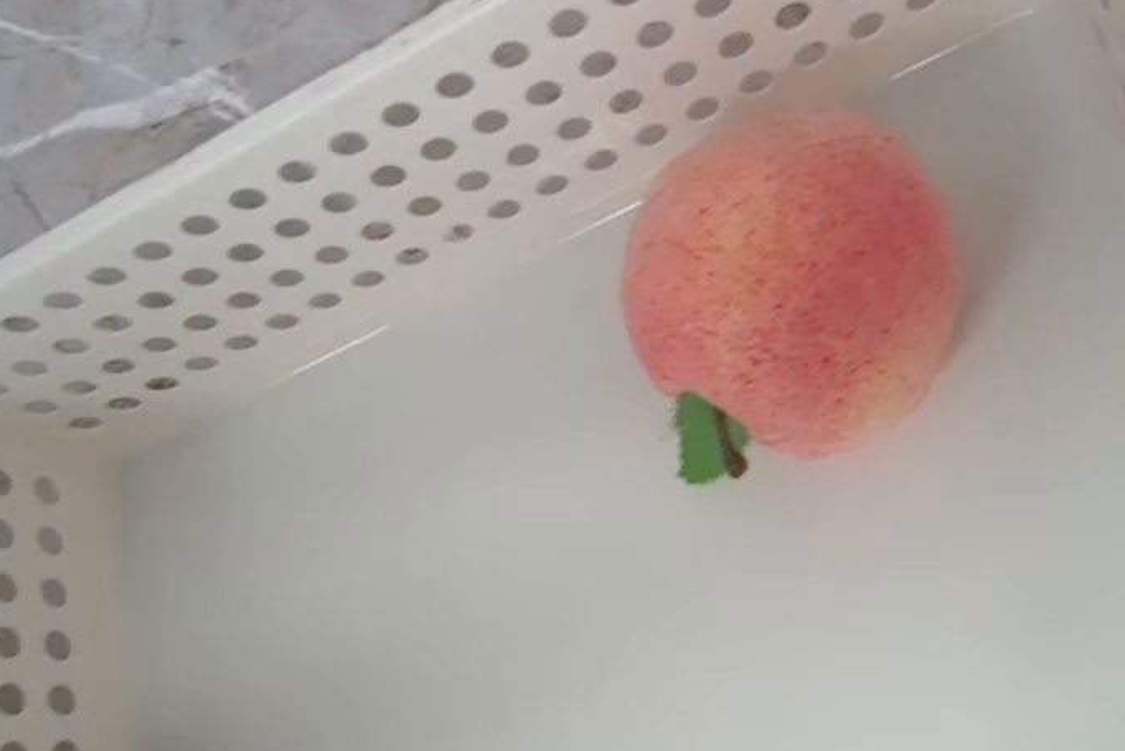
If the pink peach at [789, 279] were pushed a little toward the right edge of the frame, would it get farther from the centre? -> yes
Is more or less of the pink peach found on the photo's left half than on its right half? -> less
